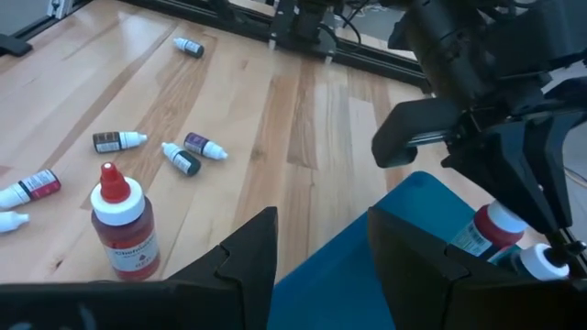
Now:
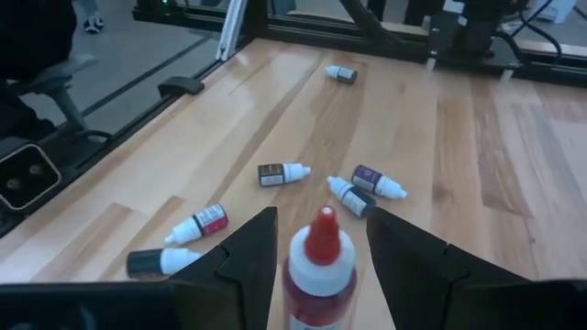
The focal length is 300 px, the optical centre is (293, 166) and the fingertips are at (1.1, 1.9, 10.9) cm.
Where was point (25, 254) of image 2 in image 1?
out of view
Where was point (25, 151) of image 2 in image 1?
out of view
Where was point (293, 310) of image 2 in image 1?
[104, 241]
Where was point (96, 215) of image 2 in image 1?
out of view
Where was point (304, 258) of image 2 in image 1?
[102, 200]
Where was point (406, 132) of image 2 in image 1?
[240, 104]
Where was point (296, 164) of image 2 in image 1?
[133, 132]
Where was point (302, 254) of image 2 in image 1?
[99, 198]
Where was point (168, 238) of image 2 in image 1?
out of view
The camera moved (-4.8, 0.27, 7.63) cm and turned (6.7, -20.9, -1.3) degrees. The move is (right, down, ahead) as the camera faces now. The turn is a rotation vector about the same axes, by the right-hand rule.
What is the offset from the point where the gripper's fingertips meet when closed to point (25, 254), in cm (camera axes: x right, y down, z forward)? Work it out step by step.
Same point in image 1: out of view, so can't triangulate
Depth: about 22.4 cm
Right of the camera: about -20.3 cm
Down from the camera: about 6.7 cm
From the fingertips = (right, down, depth) - fingertips = (-20.3, 6.7, 22.4) - (1.1, 1.9, 10.9) = (-21.4, 4.8, 11.5) cm
Between the fingers? no
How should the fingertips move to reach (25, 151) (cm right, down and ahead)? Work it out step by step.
Same point in image 1: out of view, so can't triangulate
Depth: about 23.7 cm
Right of the camera: about -21.5 cm
Down from the camera: about -1.2 cm
From the fingertips = (right, down, depth) - fingertips = (-21.5, -1.2, 23.7) - (1.1, 1.9, 10.9) = (-22.6, -3.1, 12.8) cm
Between the fingers? no
